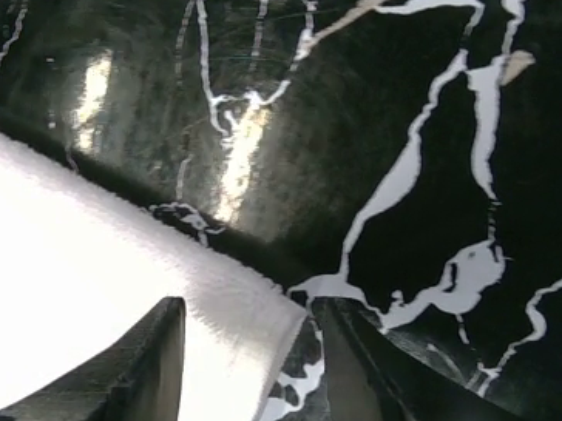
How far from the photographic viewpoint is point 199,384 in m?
0.17

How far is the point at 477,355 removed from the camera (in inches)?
5.83

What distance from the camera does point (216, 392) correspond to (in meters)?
0.17

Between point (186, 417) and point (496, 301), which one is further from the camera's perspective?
point (186, 417)

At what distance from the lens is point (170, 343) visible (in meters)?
0.12

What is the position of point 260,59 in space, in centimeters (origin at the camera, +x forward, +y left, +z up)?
(15.3, 0.5, 3.8)

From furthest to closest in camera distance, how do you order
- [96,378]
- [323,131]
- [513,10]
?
[323,131]
[513,10]
[96,378]

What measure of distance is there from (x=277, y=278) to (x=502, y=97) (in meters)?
0.07

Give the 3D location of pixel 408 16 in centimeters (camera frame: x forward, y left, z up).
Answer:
(13.8, -2.9, 4.4)

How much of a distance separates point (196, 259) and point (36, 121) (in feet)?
0.22

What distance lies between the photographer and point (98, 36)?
0.557 ft

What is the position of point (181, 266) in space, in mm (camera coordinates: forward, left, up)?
(168, 28, -16)

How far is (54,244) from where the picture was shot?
181 mm

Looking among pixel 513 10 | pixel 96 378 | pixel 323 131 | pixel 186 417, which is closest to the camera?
pixel 96 378

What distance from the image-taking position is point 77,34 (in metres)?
0.17

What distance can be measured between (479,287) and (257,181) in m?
0.06

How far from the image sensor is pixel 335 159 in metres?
0.15

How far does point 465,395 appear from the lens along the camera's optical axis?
3.39 inches

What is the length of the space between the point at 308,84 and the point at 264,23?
0.02 m

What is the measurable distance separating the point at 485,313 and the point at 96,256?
0.11 m

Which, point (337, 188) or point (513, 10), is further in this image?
point (337, 188)

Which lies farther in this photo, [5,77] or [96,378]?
[5,77]
